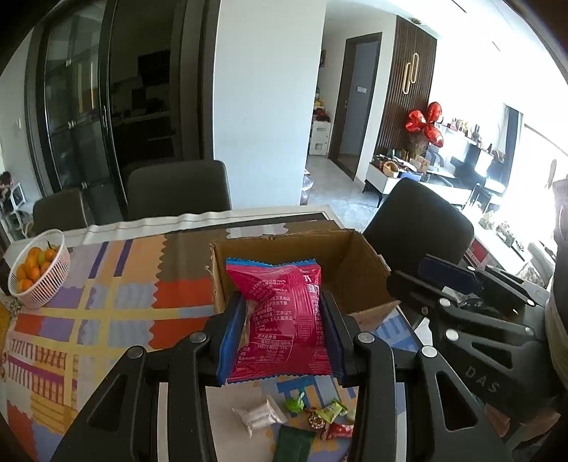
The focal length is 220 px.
Query: What's the as-the-crow-flies distance from the open cardboard box @ x=369, y=281 to the pink snack bag @ x=280, y=320? Report lengths in cm. Use a full sentence.
Result: In the real scene, the open cardboard box @ x=369, y=281 and the pink snack bag @ x=280, y=320 are separated by 27.2 cm, point to point.
Query: Given 41 cm, is the open cardboard box @ x=369, y=281 nearer the camera than that?
Result: yep
Query: How far is the pink snack bag @ x=280, y=320 from where the picture was taken? Report lengths in cm. Use a full sentence.
Result: The pink snack bag @ x=280, y=320 appears at a camera distance of 9.1 cm.
Query: From pixel x=461, y=203, how far is the colourful patterned cloth @ x=107, y=313? Report lengths in cm. Use a full sentence.
Result: The straight-line distance between pixel x=461, y=203 and the colourful patterned cloth @ x=107, y=313 is 393.2 cm.
Query: Determine the distance from pixel x=300, y=299 to pixel x=162, y=230. Report lengths in cm. Use a full sentence.
Result: The Euclidean distance from pixel x=300, y=299 to pixel x=162, y=230 measures 55.5 cm.
Query: farther from camera: pixel x=162, y=230 or pixel x=355, y=101? Use a full sentence.
Result: Looking at pixel x=162, y=230 and pixel x=355, y=101, the one further back is pixel x=355, y=101.
Query: Can you tell how much farther the camera is from pixel x=202, y=133 than from pixel x=316, y=357? Report lengths in cm. Use a full sentence.
Result: In this image, pixel x=202, y=133 is behind pixel x=316, y=357 by roughly 103.4 cm.
